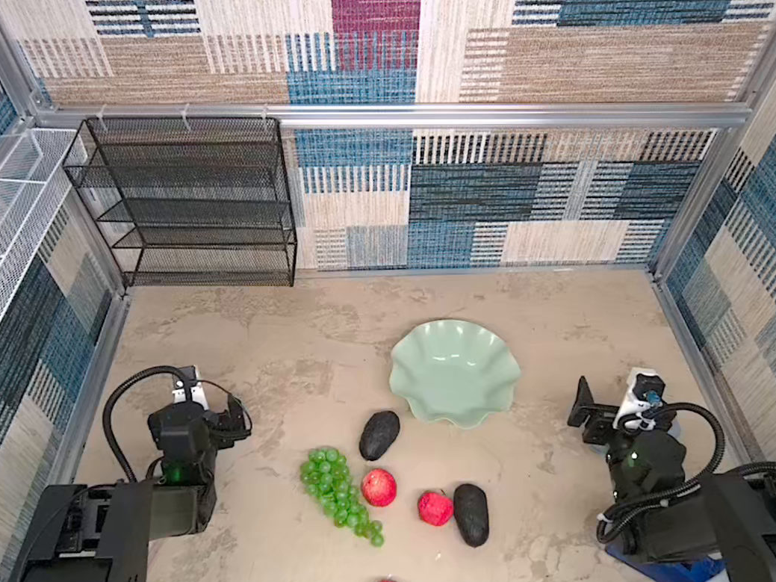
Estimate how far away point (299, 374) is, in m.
1.070
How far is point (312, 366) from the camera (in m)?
1.082
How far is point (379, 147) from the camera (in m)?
1.049
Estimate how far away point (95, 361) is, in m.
1.157
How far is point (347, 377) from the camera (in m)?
1.066
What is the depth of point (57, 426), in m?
1.031
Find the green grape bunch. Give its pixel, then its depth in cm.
(325, 473), 88.8 cm
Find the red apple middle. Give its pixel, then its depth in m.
(379, 486), 0.877 m
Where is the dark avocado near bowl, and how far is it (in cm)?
(380, 431), 93.3 cm
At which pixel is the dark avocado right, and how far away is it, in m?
(471, 514), 0.858 m
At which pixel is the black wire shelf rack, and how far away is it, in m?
(182, 202), 1.128 m
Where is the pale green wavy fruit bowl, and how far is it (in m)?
(452, 373), 1.037 m
